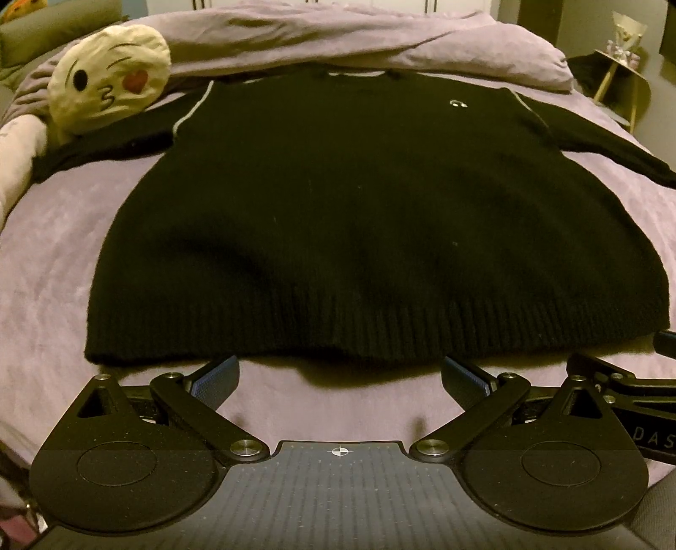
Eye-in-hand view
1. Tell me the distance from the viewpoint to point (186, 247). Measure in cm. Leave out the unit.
21.0
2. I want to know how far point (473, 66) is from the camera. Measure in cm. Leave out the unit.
57.1
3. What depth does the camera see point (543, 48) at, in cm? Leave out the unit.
51.2
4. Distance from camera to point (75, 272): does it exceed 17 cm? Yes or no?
Yes.
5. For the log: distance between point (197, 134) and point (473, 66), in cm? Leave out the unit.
63.0
